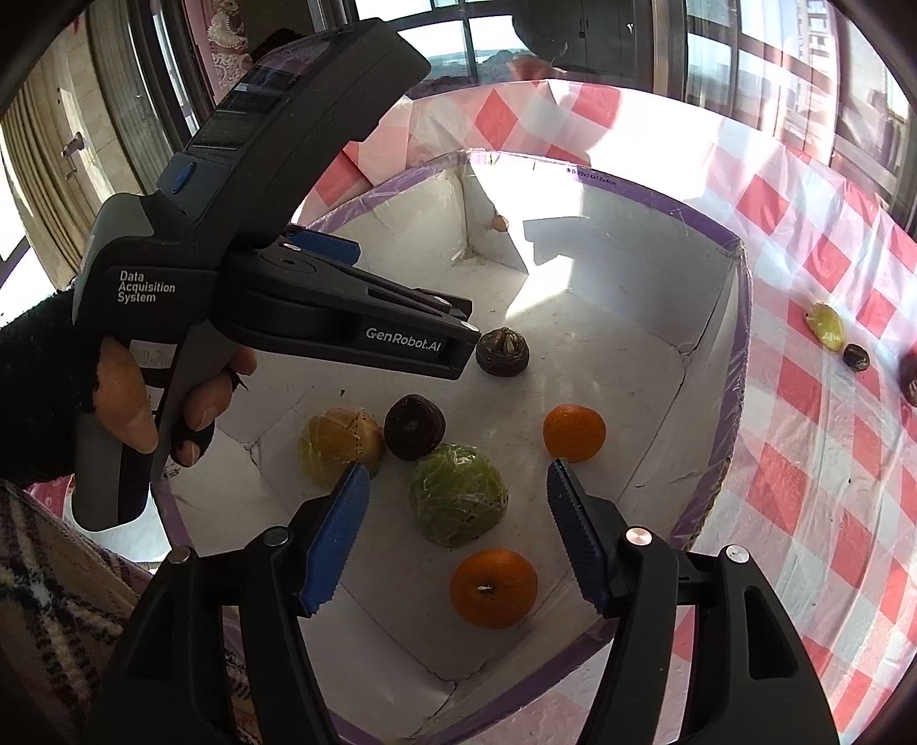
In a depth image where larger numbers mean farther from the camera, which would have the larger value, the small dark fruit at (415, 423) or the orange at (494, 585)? the small dark fruit
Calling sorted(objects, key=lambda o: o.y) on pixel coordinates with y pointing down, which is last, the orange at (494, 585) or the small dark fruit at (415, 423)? the orange
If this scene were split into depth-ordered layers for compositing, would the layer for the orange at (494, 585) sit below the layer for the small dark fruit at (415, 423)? no
